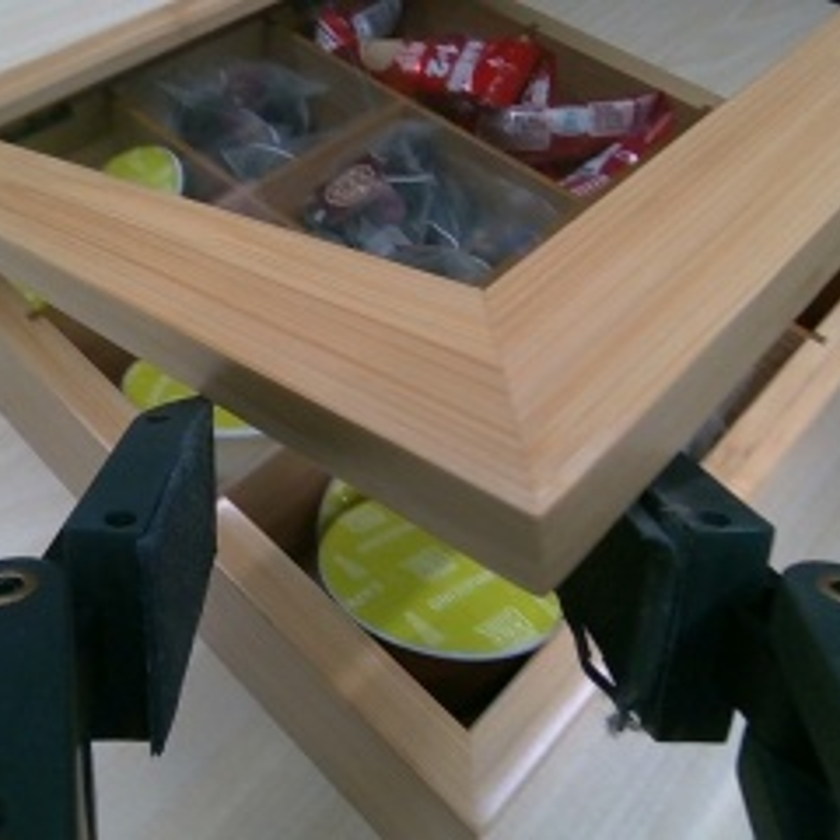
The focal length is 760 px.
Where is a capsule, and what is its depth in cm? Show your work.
Pixel: (435, 586)
Edges: (319, 539), (526, 649)
Size in pixels = √((526 − 319)² + (649 − 539)²) = 234 px
Real size ≈ 4.8 cm
Distance from the camera = focal length × real size / size in pixels = 760 × 4.8 / 234 = 15.6 cm
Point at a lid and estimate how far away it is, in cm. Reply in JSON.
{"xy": [418, 369], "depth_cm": 7.8}
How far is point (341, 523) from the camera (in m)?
0.172
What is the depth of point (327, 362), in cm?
8.2
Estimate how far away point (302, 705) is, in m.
0.168
